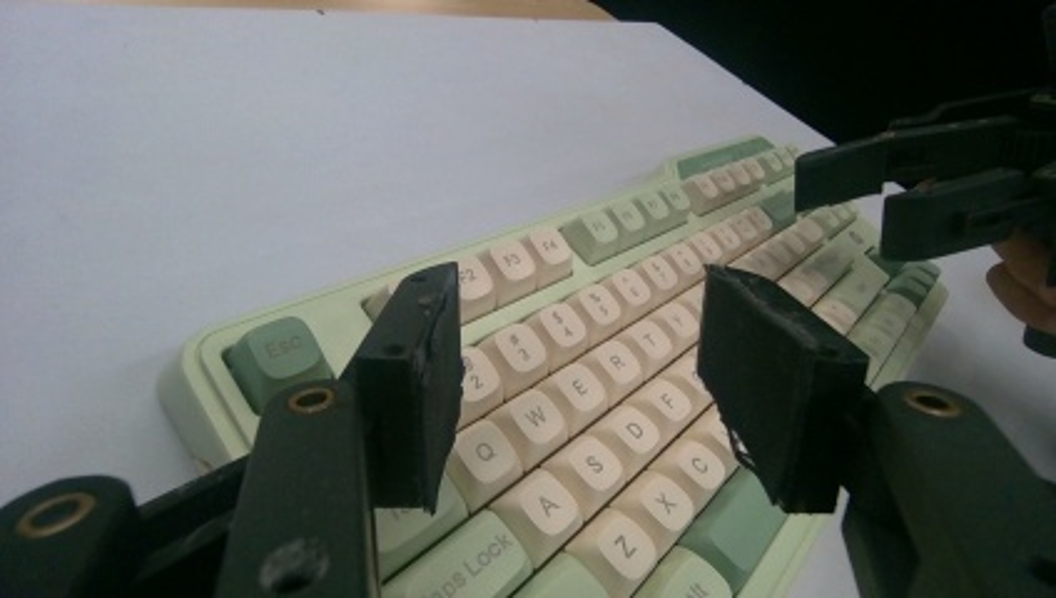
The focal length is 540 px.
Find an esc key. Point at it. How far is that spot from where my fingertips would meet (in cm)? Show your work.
Where the fingertips would meet: pixel (575, 309), depth: about 11.2 cm
Esc key: pixel (275, 357), depth: about 12.3 cm
Forward = object depth - fingertip depth = 12.3 - 11.2 = 1.1 cm
Right of the fingertips: about -6.7 cm
Down from the fingertips: about 1.1 cm
Straight-line distance = sqrt(forward^2 + right^2 + down^2) = sqrt(1.1^2 + (-6.7)^2 + 1.1^2) = 6.9 cm
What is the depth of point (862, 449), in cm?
6.9
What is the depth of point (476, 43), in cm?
38.7
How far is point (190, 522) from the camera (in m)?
0.064
